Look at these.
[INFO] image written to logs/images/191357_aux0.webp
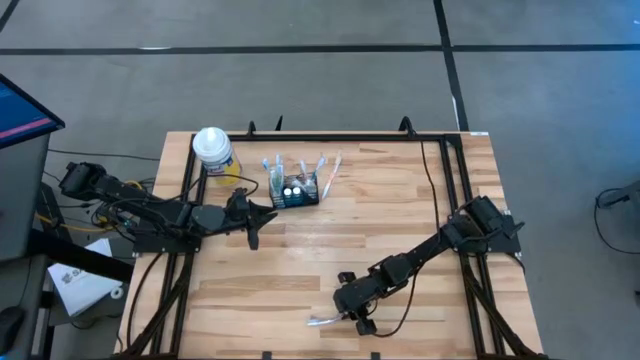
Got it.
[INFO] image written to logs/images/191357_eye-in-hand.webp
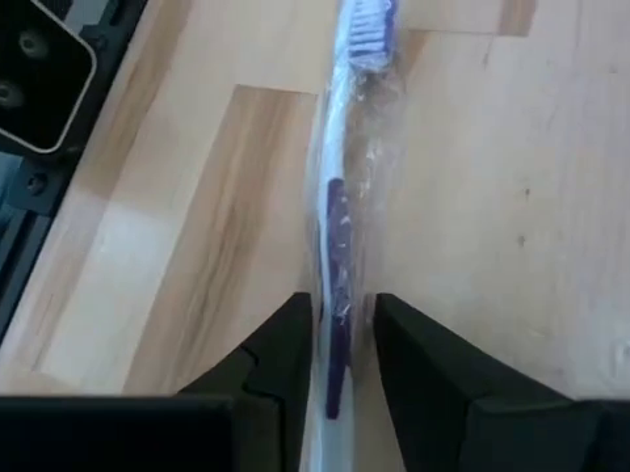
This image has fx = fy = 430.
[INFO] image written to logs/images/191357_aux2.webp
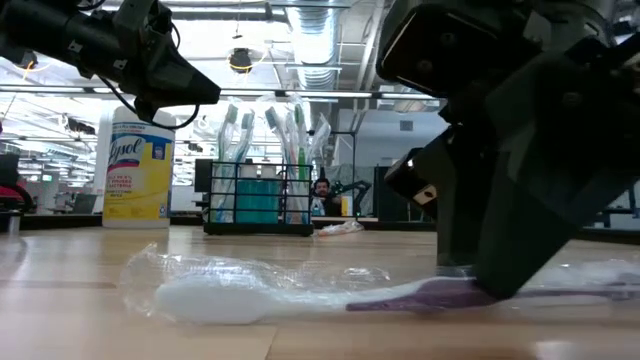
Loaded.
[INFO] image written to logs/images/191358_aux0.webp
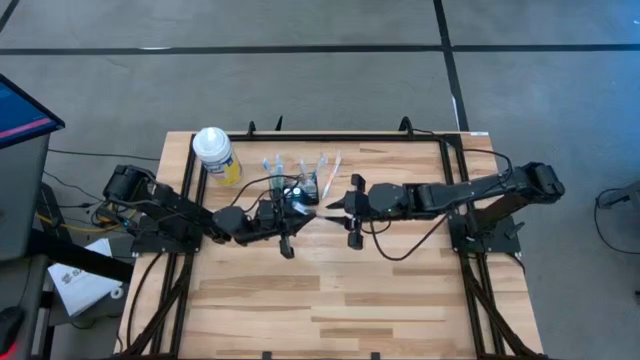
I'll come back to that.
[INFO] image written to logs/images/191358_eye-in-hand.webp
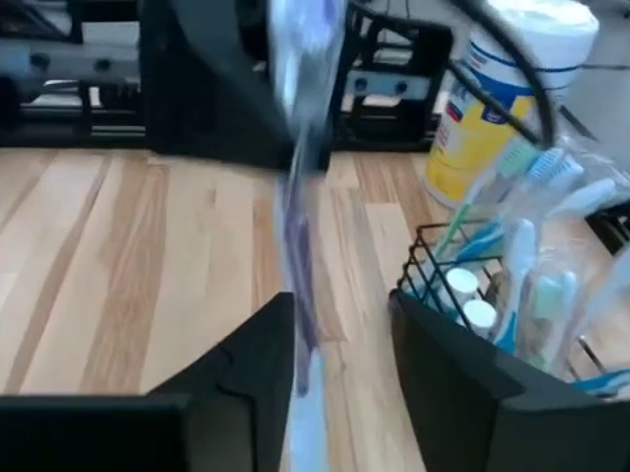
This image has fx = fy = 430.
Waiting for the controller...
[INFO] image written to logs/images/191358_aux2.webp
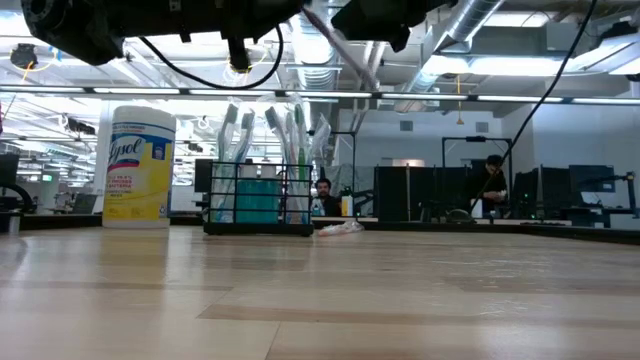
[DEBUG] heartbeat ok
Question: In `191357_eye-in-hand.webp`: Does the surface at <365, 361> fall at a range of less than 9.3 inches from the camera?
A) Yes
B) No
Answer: A

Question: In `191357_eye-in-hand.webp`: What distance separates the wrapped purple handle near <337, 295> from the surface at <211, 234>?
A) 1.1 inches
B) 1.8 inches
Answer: B

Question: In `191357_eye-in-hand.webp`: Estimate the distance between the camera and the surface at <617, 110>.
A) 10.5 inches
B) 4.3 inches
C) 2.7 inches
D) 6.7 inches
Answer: B

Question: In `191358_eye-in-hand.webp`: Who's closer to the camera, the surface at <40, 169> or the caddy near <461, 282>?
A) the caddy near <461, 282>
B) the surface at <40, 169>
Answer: A

